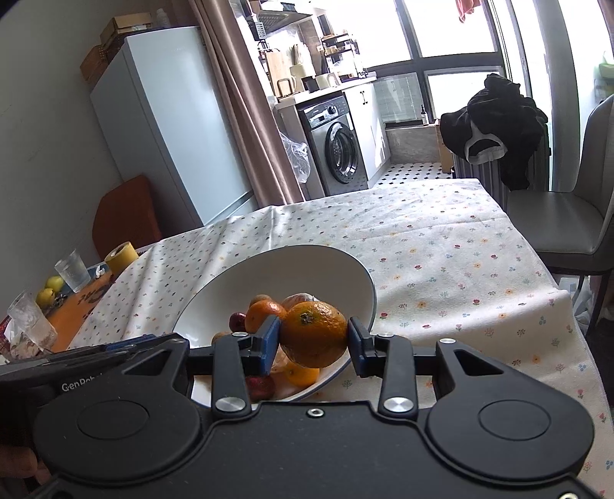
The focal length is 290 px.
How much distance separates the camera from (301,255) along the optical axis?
0.32m

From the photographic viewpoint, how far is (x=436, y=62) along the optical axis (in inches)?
78.05

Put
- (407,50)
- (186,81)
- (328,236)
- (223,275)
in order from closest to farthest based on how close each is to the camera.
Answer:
1. (223,275)
2. (328,236)
3. (186,81)
4. (407,50)

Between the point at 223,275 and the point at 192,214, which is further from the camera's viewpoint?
the point at 192,214

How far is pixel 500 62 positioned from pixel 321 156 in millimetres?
1862

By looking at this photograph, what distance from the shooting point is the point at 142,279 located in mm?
464

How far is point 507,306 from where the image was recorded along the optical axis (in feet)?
0.67

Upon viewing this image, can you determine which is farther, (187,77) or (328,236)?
(187,77)

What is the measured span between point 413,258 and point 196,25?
1383 mm

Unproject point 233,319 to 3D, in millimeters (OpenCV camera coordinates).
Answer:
(-82, 67, 273)

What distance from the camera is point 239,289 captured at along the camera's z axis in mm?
325

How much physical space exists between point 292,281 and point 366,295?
0.344 feet

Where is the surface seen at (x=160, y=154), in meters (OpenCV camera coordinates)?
(-0.595, -0.381, 0.947)

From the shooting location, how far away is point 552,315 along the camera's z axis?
172 mm

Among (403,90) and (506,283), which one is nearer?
(506,283)

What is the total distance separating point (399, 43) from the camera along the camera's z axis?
205.8 cm

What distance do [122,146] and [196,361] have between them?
139.0 cm

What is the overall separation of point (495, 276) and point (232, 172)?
116.6cm

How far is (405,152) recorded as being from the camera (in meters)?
2.61

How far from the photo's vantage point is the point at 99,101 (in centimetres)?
93.1

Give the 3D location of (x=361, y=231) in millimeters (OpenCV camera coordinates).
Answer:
(64, -30, 393)

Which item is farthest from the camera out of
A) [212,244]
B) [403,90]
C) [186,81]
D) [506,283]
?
[403,90]

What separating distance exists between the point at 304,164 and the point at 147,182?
33.89 inches
